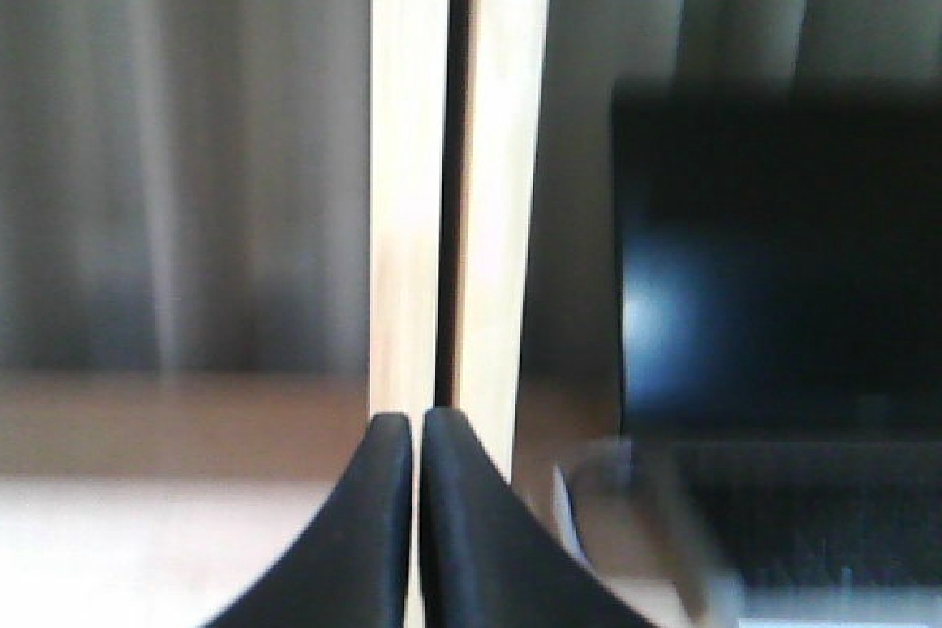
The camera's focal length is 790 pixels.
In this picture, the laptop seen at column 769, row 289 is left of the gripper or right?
It's right for the laptop seen at column 769, row 289.

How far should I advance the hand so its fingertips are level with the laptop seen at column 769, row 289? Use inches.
14.1 inches forward.

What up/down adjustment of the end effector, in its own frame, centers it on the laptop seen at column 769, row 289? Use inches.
Shift 5.0 inches down.

